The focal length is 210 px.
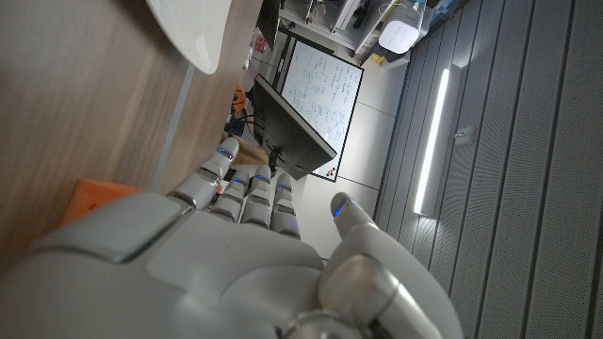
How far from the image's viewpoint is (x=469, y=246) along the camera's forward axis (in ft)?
4.531

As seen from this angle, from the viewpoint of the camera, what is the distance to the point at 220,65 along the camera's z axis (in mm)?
351

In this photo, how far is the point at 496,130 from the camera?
1.423 meters

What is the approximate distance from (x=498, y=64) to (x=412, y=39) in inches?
26.77

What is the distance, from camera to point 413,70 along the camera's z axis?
254.5 cm

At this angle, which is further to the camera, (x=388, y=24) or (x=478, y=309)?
(x=388, y=24)

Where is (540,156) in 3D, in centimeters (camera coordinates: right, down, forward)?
(134.3, -9.0, 115.7)

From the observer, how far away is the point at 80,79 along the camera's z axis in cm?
12.4

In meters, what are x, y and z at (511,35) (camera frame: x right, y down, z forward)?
(1.555, -0.936, 1.522)

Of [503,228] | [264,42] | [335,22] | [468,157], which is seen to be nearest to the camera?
[264,42]

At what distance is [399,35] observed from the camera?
74.36 inches

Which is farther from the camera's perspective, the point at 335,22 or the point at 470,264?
the point at 335,22

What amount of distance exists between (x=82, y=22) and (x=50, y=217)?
0.109 m

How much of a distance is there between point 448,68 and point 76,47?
2.405m

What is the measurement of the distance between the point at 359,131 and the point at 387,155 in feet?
1.484

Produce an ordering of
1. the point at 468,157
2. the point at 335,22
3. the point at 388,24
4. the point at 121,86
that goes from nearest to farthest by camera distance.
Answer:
the point at 121,86, the point at 468,157, the point at 388,24, the point at 335,22

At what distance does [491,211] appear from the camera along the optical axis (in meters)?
1.317

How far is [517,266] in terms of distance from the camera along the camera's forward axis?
1117mm

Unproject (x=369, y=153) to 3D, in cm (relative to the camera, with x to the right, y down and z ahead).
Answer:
(86.7, -23.7, 250.3)

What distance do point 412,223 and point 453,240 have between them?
1.370ft

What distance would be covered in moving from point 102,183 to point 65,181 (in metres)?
0.019

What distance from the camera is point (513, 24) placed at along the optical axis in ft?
4.984

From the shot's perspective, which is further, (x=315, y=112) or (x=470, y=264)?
(x=315, y=112)
